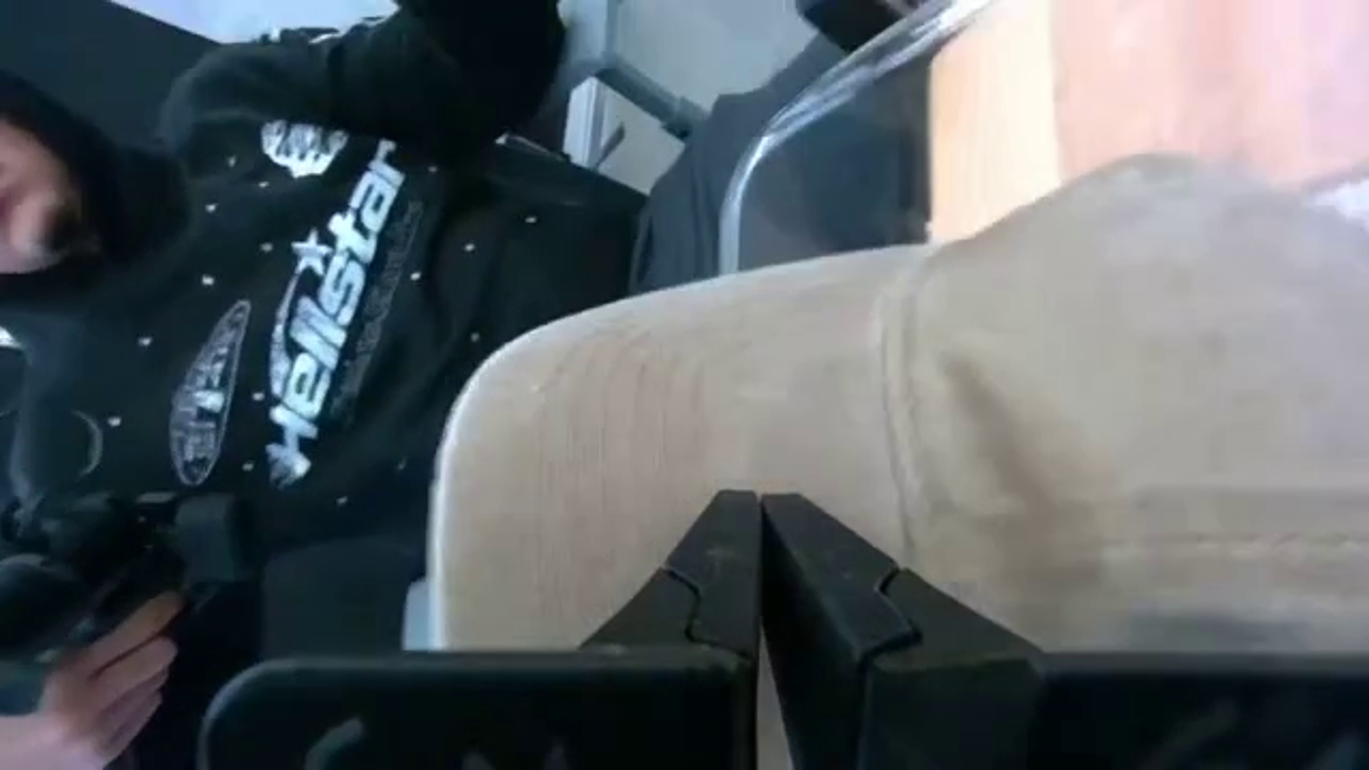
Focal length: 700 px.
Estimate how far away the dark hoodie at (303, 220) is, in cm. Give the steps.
Actual size ~ 49.6 cm
Opposite edges: (270, 42), (362, 530)
Size in pixels = sqrt((362 - 270)**2 + (530 - 42)**2) = 497 px
Distance = focal length * actual size / size in pixels = 700 * 49.6 / 497 = 69.9 cm
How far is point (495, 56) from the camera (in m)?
0.698
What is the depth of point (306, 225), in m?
0.676
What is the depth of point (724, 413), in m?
0.129
